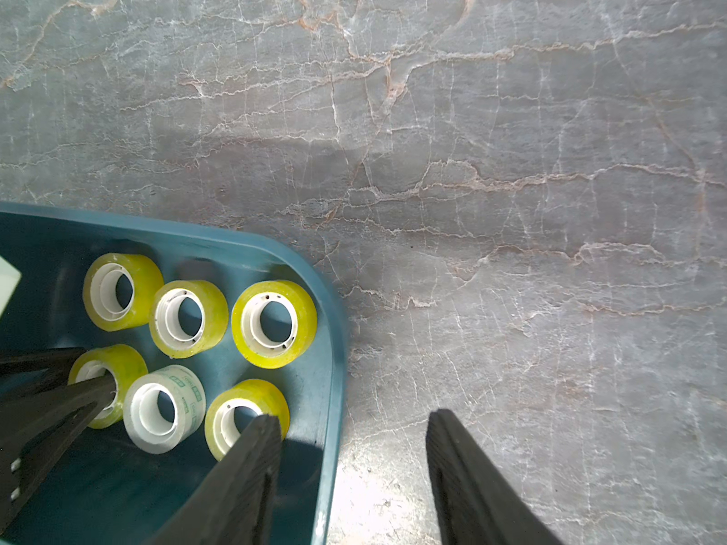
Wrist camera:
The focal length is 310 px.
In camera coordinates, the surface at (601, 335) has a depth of 168 millimeters.
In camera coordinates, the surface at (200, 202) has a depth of 207 millimeters.
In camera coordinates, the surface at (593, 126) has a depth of 169 millimeters.
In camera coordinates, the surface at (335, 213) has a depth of 191 millimeters.
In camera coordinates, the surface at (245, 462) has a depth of 72 millimeters.
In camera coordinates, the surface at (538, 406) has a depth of 172 millimeters.
